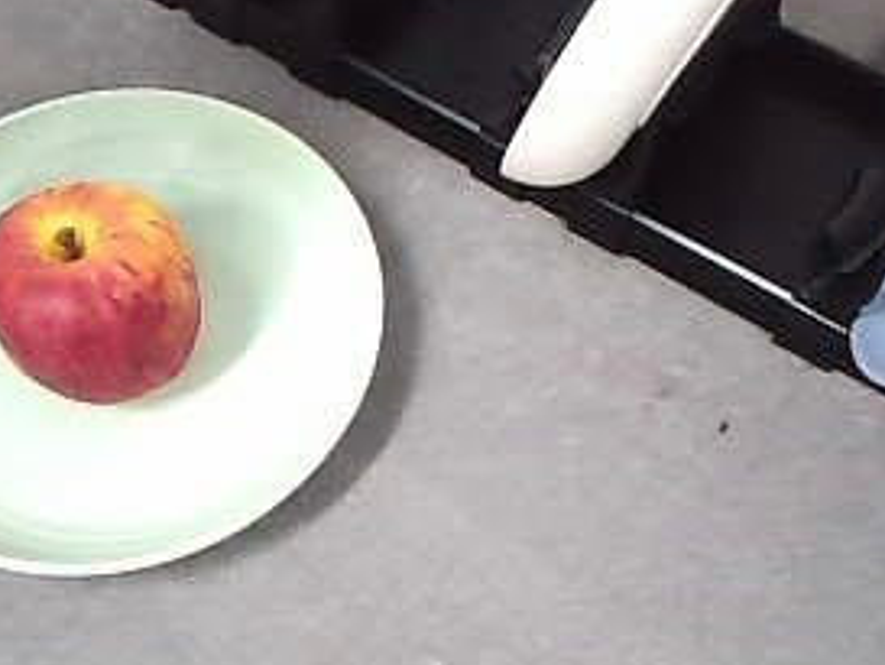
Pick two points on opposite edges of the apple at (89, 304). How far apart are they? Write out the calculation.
Real span ~ 7.3 cm
Opposite edges: (89, 183), (89, 400)
Apparent span = 400 - 183 = 217 px
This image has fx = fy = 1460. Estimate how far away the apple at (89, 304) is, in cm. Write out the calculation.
Distance = focal length * real span / apparent span = 1460 * 7.3 / 217 = 49.1 cm
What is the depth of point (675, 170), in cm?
55.3
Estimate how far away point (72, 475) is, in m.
0.515
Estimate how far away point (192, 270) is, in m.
0.507
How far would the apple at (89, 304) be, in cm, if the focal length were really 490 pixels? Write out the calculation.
Distance = focal length * real span / apparent span = 490 * 7.3 / 217 = 16.5 cm
